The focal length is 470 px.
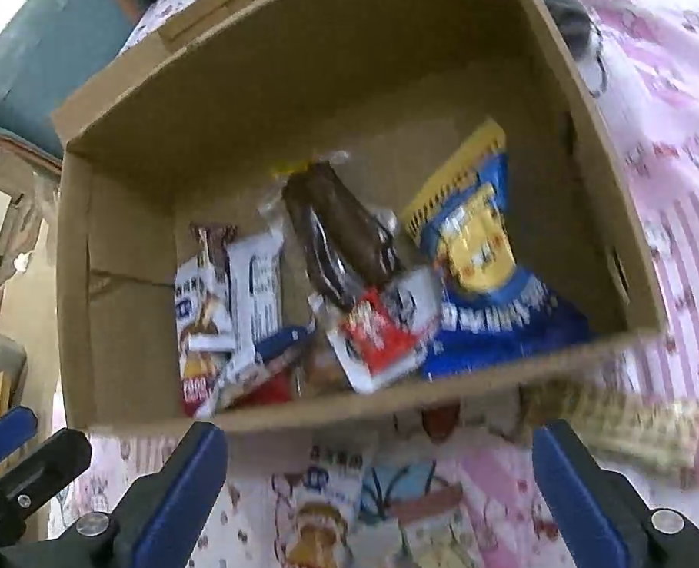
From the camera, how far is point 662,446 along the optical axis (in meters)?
0.151

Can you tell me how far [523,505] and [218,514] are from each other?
0.599 ft

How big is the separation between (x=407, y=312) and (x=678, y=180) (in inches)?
6.12

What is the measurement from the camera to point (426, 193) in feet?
0.767

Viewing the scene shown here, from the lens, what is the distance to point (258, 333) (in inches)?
10.74

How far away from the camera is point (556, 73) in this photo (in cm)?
15.0

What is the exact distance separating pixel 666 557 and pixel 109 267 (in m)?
0.309

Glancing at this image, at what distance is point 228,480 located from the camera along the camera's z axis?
0.269 m

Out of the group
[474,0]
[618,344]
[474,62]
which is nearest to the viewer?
[618,344]

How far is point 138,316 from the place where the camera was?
0.292m

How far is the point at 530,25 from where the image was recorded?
16.4 cm

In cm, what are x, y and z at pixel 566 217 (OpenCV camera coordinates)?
(10.4, -3.3, 21.0)

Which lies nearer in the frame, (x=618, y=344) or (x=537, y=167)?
(x=618, y=344)

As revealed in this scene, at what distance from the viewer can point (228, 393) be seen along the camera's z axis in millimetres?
259

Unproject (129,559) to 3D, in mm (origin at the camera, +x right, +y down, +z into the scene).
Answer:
(-38, 46, 64)

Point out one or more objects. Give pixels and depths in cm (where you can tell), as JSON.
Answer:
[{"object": "rice-cake pack", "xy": [317, 536], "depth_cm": 21.4}, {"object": "long beige pack", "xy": [620, 418], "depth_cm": 16.8}, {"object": "open cardboard box", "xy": [597, 174]}]

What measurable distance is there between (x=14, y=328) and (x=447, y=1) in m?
2.124

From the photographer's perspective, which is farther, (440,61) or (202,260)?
(202,260)
